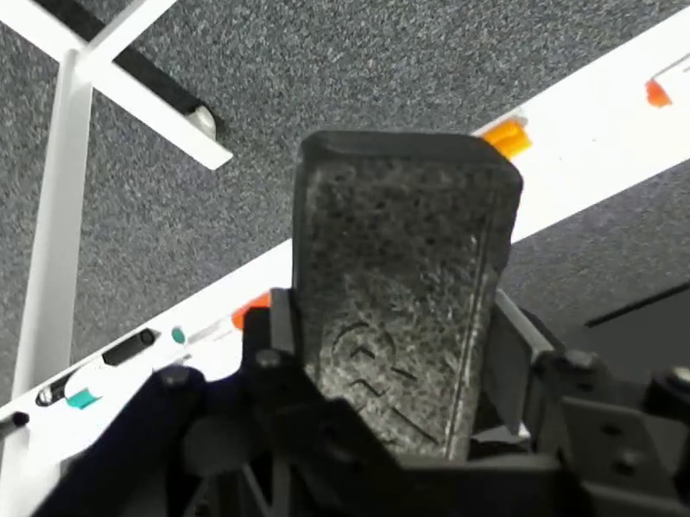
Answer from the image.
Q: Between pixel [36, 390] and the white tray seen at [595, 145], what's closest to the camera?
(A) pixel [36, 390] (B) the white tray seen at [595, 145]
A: (B) the white tray seen at [595, 145]
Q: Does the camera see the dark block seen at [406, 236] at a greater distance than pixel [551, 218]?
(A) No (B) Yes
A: (A) No
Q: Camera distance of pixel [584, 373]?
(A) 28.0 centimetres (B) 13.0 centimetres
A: (B) 13.0 centimetres
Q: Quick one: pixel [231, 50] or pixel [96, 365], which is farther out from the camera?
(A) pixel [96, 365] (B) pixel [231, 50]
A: (B) pixel [231, 50]
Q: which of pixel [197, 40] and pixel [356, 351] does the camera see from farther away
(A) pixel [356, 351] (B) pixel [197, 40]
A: (B) pixel [197, 40]
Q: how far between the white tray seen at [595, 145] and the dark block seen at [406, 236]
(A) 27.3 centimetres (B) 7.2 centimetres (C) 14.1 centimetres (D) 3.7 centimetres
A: (A) 27.3 centimetres
